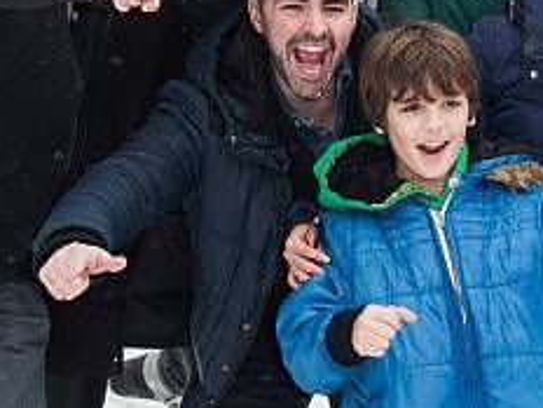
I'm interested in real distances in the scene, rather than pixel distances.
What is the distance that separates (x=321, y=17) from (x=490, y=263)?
33.7 inches

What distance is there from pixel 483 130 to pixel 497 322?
66 cm

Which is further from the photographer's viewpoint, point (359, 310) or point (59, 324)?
point (59, 324)

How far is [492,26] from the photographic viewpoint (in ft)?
11.4

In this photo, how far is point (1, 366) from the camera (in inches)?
137

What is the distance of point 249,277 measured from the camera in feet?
11.4

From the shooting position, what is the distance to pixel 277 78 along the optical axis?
3.55m

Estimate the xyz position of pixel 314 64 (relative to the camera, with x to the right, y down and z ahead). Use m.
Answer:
(0.12, -0.39, 3.43)

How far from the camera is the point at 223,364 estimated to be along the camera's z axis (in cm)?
350

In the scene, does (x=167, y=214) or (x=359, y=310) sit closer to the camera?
(x=359, y=310)

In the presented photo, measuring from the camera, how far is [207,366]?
354 cm

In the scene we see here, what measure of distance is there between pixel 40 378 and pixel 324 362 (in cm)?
94

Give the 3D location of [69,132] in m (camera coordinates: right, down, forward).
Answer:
(-0.54, -0.20, 3.46)

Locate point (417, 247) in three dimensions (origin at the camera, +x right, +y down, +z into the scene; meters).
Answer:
(0.37, 0.11, 3.09)

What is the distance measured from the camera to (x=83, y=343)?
147 inches

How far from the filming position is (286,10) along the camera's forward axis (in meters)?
3.44

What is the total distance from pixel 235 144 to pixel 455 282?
77 centimetres

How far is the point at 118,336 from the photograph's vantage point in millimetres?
3734

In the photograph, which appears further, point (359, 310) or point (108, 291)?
point (108, 291)

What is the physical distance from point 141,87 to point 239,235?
57 centimetres

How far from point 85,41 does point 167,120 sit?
0.34m
